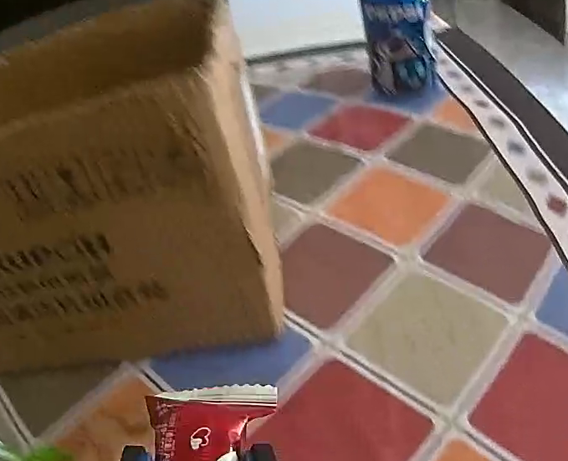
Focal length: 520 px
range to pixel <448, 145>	38 centimetres
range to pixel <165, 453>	10 centimetres
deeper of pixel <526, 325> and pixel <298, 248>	pixel <298, 248>
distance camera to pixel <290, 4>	136 centimetres
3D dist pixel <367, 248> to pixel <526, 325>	10 centimetres
